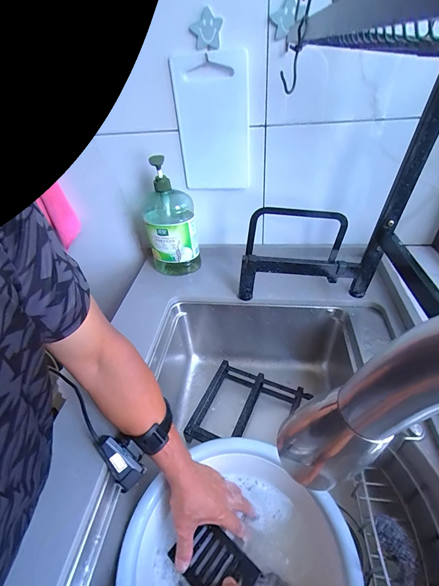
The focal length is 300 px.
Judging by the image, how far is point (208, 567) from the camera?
0.438 meters

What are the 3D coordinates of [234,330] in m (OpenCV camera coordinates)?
(0.036, 0.091, 0.725)

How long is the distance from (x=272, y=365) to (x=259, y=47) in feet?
2.229

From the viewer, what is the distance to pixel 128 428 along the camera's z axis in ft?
1.319

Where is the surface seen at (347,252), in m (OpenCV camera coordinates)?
(0.330, -0.104, 0.765)

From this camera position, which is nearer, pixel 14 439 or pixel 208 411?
pixel 14 439

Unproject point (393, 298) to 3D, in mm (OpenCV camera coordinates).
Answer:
(368, 11, 628)

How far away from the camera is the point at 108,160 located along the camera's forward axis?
72.1 cm

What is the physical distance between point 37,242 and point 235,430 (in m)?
0.519

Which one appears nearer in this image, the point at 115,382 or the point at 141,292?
the point at 115,382

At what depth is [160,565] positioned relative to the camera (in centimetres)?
45.5

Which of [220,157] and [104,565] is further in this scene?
[220,157]

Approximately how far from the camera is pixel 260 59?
56.3cm

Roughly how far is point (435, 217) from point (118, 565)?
902 mm

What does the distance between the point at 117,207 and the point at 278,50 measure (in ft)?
1.649

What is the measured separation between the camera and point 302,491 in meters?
0.476

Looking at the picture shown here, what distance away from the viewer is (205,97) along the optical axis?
60.0 centimetres

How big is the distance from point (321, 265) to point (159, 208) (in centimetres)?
38.5

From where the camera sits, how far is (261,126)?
621mm

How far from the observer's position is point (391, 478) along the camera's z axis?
0.474m

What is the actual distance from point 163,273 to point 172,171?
0.249 m

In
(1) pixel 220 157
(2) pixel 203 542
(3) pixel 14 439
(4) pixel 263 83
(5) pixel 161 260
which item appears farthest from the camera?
(5) pixel 161 260

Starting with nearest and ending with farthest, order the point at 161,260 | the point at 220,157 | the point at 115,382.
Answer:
the point at 115,382 < the point at 220,157 < the point at 161,260
